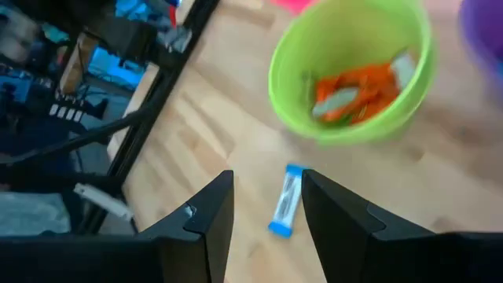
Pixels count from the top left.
Q1. What offset, measured in the gripper's frame, separates the fingertips from the green cup at 348,34? Use inches.
A1. right 4.0, up 2.6, forward 8.5

Q2. Is the purple cup at 481,14 left or right of the robot hand?
A2. right

Q3. How far does the hand have to reach forward to get level with the purple cup at 481,14? Use inches.
A3. 4.6

Q4. As viewed from the wrist camera, by how much is the purple cup at 481,14 above or below the gripper's line? Use inches.
A4. up 3.0

